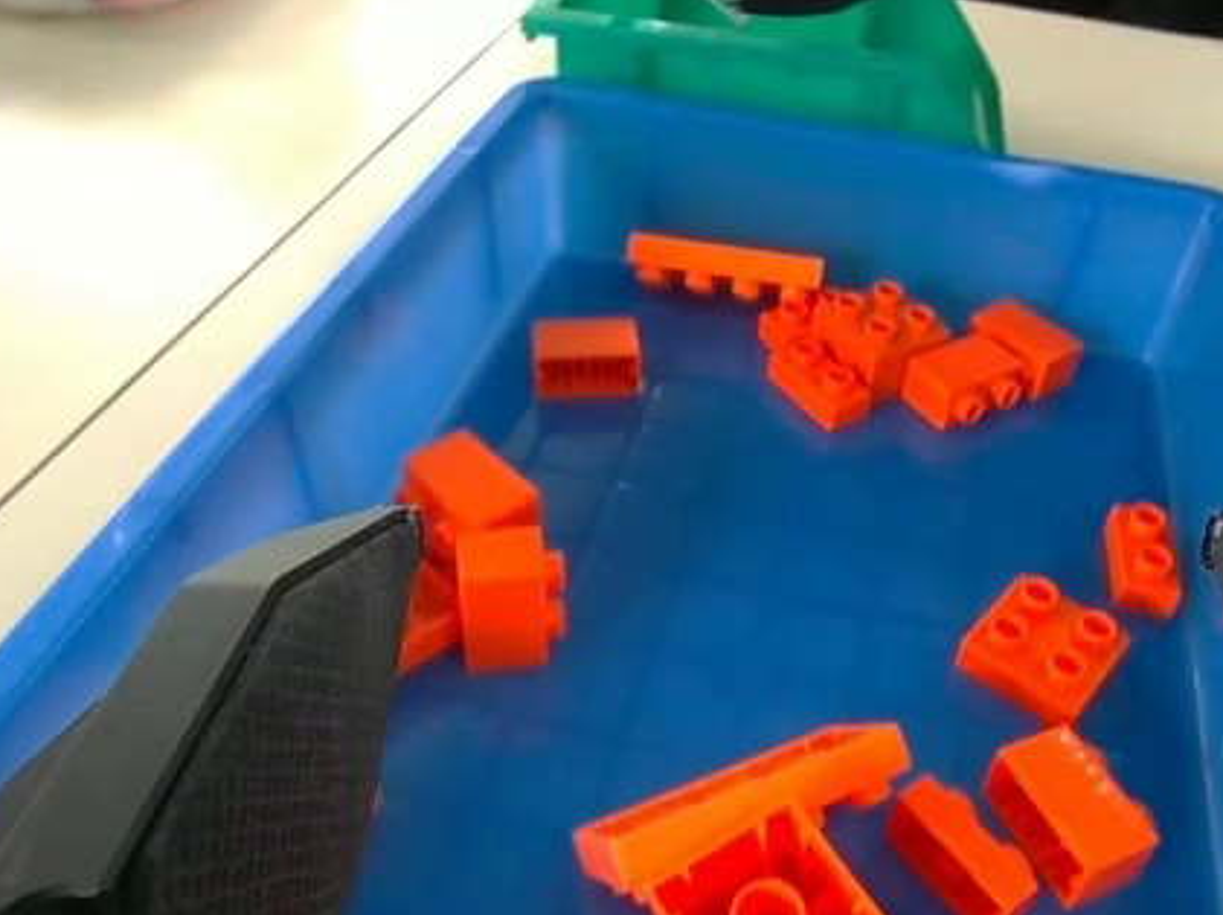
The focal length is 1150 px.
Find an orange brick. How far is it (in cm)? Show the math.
Pixel: (1082, 832)
Endpoints: (1019, 741), (1123, 884)
Apparent span = √((1123 − 1019)² + (884 − 741)²) = 177 px
Physical span ≈ 3.2 cm
Depth = focal length × physical span ÷ apparent span = 1150 × 3.2 ÷ 177 = 20.8 cm
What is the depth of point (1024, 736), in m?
0.25
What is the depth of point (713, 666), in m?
0.26
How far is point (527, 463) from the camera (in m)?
0.30
